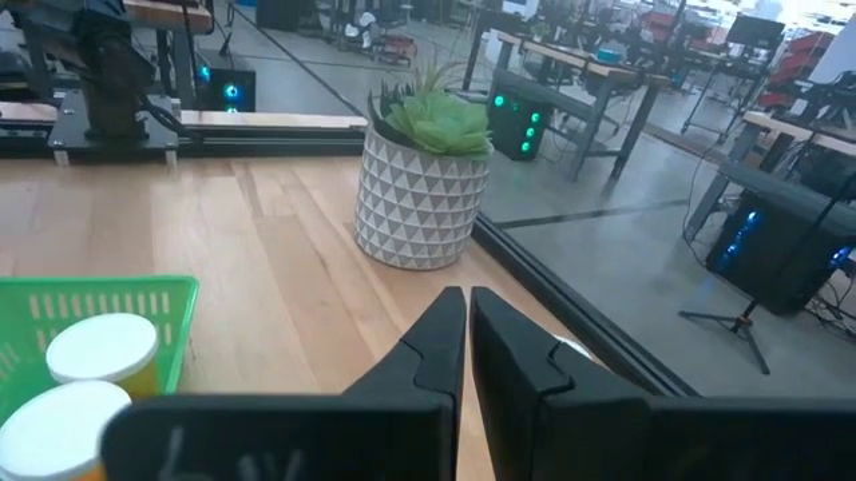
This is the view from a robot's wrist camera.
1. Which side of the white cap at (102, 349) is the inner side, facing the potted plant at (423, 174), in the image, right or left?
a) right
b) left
a) right
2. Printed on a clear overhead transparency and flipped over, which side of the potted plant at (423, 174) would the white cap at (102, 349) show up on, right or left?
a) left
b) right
b) right
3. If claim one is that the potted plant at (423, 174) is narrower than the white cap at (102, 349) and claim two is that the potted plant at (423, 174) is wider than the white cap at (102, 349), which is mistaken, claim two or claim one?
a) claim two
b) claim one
b) claim one
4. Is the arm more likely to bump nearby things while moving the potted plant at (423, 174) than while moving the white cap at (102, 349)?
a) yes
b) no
a) yes
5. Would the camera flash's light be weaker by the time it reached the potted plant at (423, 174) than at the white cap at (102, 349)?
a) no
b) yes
b) yes
